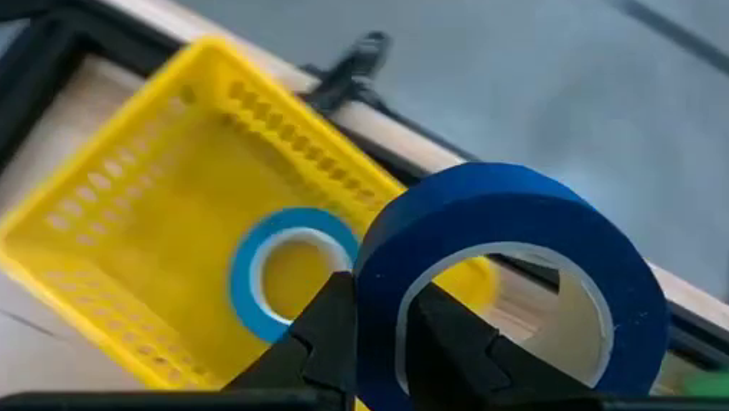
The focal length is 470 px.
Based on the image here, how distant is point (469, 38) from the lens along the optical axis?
1333 millimetres

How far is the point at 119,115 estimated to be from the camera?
16.3cm

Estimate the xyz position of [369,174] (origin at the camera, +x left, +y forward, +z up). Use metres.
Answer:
(-0.002, 0.186, 0.012)

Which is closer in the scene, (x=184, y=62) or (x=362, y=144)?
(x=184, y=62)

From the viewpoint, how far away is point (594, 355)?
0.312ft

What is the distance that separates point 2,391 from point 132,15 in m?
0.175

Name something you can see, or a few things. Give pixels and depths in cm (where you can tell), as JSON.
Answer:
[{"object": "blue tape ring", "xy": [289, 266]}, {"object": "yellow basket", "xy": [129, 266], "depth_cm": 20.1}]

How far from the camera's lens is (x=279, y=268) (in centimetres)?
21.7

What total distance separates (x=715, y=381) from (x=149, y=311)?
0.296 meters

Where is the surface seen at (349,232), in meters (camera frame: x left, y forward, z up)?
(0.007, 0.207, -0.012)

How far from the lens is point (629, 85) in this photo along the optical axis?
1469 millimetres

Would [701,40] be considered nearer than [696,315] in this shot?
No

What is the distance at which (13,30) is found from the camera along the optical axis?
19.4 cm

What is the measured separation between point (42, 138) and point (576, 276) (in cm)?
22.6

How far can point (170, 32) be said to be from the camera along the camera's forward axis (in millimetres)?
220

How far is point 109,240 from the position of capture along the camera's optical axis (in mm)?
199

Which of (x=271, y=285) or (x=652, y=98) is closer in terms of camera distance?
(x=271, y=285)

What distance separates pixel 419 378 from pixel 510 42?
4.705 ft
